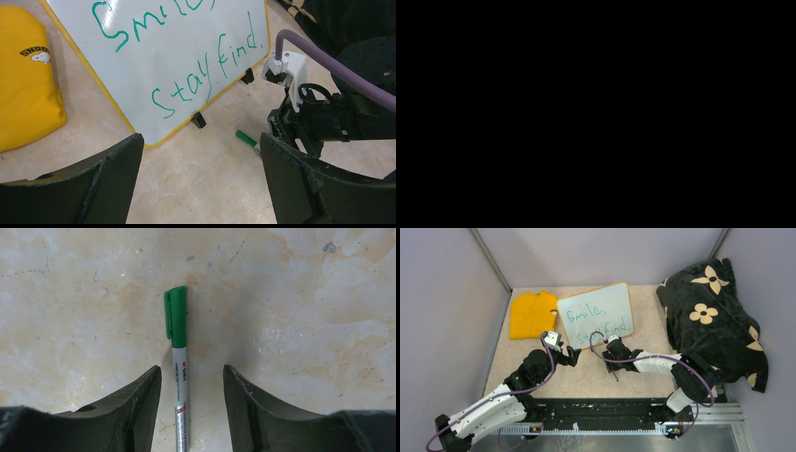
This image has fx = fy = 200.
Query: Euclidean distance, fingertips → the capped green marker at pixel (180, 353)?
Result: 1.5 cm
